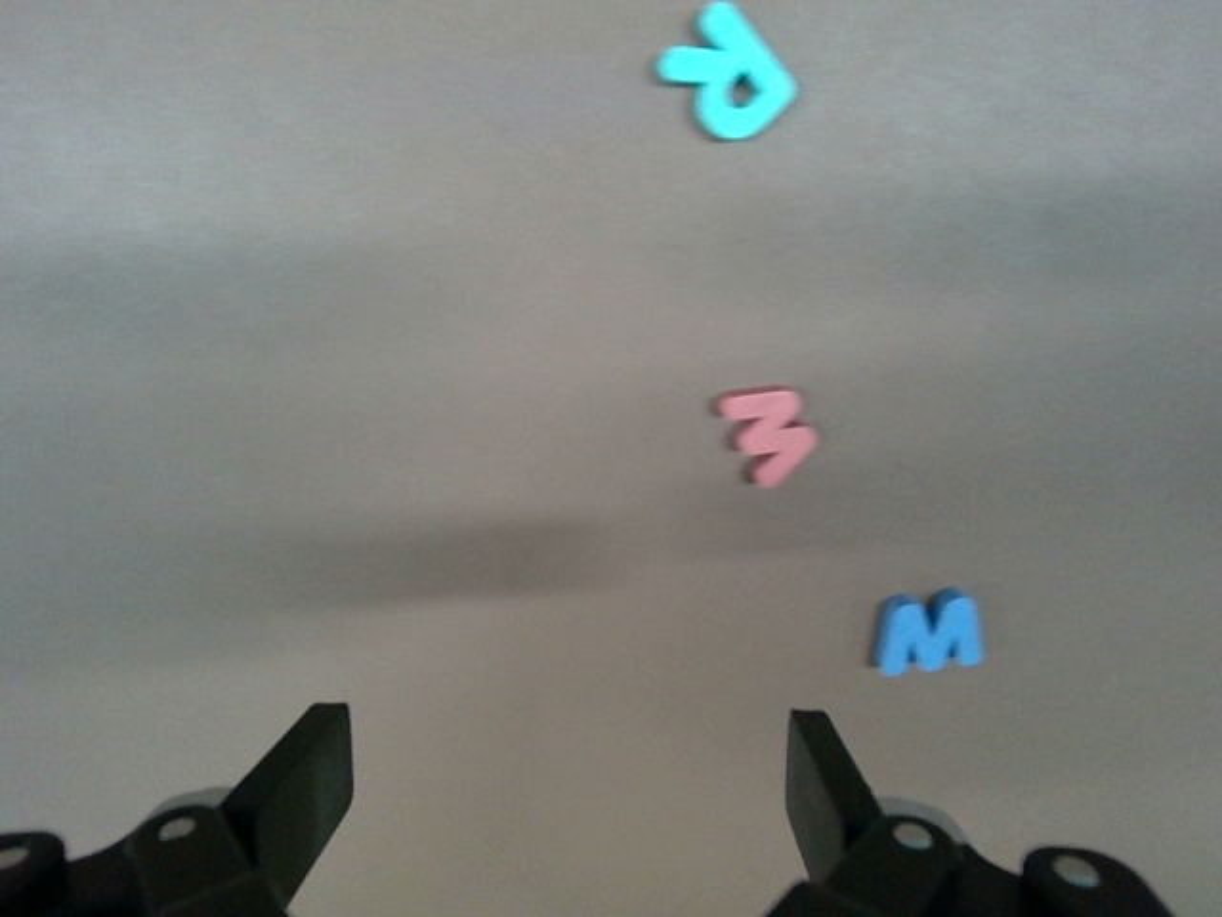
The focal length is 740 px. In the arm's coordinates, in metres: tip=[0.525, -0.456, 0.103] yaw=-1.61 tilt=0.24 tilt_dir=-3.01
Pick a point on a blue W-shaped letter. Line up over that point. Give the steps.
Blue W-shaped letter: pixel (913, 635)
Spot straight below the gripper: (575, 540)
Gap right in the image ≈ 0.128 m
Gap up in the image ≈ -0.042 m
Image right, in the arm's axes = (cos(yaw), sin(yaw)) = (cos(-1.61), sin(-1.61)) = (-0.039, -0.999)
Image up, in the arm's axes = (-sin(yaw), cos(yaw)) = (0.999, -0.039)
Move = gap right · image right + gap up · image up = 0.128 · (-0.039, -0.999) + (-0.042) · (0.999, -0.039) = (-0.047, -0.126) m
Target = tip + move = (0.525, -0.456) + (-0.047, -0.126) = (0.478, -0.582) m
Distance to move = √((-0.047)² + (-0.126)²) = 0.134 m
Lined up before moving (within 0.02 m)? 0.134 ≥ 0.02, so no
